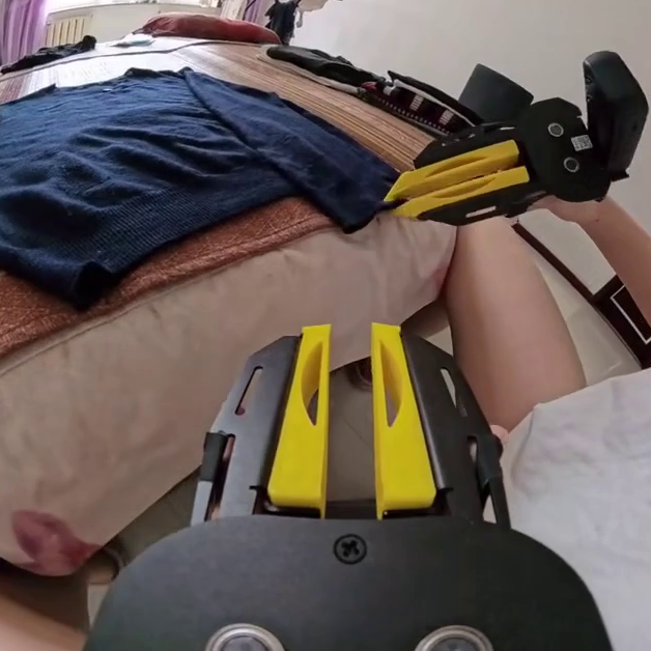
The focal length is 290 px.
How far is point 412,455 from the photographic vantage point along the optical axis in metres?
0.071

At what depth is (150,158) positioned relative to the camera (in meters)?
0.282

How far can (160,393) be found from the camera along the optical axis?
20.5cm

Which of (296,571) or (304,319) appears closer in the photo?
(296,571)

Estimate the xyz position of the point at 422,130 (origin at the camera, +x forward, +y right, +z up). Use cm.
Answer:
(78.7, 30.1, 63.1)

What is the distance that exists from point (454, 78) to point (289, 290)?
3660 mm

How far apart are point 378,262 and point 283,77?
0.816 meters

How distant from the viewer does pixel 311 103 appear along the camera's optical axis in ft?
2.012

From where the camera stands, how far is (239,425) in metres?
0.081

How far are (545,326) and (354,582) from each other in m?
0.460

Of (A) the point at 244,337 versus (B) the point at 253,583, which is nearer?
(B) the point at 253,583

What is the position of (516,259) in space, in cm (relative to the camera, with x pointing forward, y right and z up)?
(42.9, 32.7, 11.5)

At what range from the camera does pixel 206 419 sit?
0.803ft

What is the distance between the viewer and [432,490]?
0.062m

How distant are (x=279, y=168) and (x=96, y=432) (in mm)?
352

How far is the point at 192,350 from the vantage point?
8.71 inches

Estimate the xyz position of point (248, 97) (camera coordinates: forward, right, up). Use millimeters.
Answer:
(547, -187, 521)

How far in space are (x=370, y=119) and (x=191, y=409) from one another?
0.708 metres

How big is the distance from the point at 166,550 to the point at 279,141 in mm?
488

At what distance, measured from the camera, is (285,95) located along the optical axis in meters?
0.614

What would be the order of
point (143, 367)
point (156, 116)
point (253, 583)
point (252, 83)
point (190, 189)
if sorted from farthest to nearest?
point (252, 83), point (156, 116), point (190, 189), point (143, 367), point (253, 583)

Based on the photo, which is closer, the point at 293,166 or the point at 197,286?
the point at 197,286

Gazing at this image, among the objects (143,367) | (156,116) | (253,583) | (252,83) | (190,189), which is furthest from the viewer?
(252,83)
